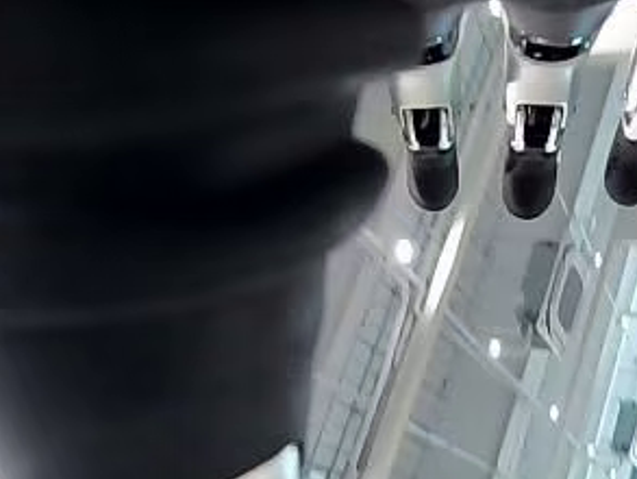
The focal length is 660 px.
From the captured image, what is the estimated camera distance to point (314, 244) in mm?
60

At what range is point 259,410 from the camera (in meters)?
0.061

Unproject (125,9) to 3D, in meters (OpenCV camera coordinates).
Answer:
(-0.013, -0.015, 0.050)

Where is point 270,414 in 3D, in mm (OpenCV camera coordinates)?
(-5, 17, 62)

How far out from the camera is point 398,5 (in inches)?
2.60

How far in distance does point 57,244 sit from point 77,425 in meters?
0.016

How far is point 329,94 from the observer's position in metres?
0.059

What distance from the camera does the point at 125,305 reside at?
55 mm

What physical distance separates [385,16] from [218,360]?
34 mm

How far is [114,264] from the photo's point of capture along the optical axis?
5.3cm

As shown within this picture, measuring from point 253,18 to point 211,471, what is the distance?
0.123 feet

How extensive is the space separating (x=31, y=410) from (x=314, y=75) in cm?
3.7

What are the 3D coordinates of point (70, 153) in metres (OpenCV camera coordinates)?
(-0.018, -0.006, 0.054)

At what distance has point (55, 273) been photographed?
0.054 metres

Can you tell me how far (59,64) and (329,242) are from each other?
0.026 m

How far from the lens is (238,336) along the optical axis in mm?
58

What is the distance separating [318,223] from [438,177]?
13.5cm

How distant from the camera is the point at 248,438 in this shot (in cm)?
6.1
